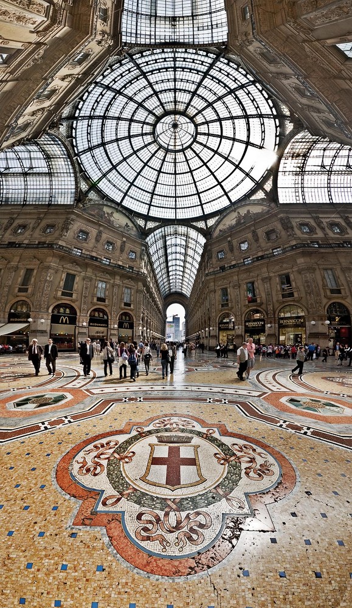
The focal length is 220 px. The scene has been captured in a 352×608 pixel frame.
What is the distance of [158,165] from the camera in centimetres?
3186

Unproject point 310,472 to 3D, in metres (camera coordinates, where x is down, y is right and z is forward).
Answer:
(2.29, 1.82, 2.95)

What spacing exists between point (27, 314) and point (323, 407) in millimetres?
28227

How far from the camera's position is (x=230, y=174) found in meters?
30.9

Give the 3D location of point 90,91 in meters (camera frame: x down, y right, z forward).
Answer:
(-20.81, -8.39, 21.33)

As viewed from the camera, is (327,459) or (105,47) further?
(105,47)

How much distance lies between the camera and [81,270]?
2841 cm

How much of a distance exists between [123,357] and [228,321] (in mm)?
22600

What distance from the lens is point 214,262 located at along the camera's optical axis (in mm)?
33594

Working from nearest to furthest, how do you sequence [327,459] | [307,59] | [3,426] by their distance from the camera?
[327,459] < [3,426] < [307,59]

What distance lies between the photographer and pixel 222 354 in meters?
23.9

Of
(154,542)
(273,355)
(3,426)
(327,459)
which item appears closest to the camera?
(154,542)

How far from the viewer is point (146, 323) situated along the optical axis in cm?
4038

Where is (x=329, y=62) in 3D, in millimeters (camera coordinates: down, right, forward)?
(-8798, 5614, 7949)

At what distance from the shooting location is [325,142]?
2436 centimetres

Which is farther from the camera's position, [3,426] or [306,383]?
[306,383]

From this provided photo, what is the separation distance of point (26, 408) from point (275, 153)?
113ft

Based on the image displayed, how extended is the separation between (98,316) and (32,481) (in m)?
27.5

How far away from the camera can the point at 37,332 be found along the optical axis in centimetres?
2414

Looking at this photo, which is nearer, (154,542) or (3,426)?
(154,542)

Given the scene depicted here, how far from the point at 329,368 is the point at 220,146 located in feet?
96.6

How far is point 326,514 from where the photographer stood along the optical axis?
2.24 m

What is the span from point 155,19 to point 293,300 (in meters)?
26.3
